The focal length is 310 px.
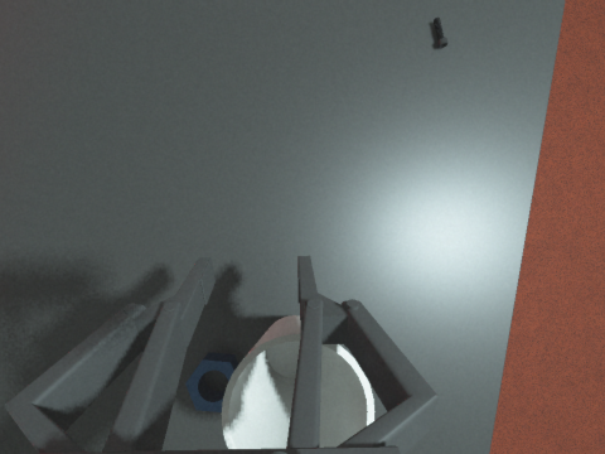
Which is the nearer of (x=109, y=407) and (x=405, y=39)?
(x=109, y=407)

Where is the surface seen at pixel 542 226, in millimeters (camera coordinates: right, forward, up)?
(893, 1169, 2)

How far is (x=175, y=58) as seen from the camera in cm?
24.2

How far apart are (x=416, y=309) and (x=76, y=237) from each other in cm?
25.6

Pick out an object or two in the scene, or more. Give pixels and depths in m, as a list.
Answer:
- nut (199, 385): 0.209 m
- bolt (440, 34): 0.248 m
- cup (272, 392): 0.193 m

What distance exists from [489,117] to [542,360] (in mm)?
1260

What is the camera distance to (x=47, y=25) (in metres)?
0.240

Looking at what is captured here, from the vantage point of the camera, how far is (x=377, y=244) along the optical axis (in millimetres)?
237

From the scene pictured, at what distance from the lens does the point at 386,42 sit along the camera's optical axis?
0.826ft

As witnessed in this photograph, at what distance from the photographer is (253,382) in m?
0.178

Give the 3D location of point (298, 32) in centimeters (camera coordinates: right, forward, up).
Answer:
(-0.3, 24.9, 15.5)

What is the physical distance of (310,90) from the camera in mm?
245

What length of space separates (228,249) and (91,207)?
0.346 feet

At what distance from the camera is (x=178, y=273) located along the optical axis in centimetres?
22.8

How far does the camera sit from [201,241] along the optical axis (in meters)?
0.231

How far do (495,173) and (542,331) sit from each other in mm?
1214
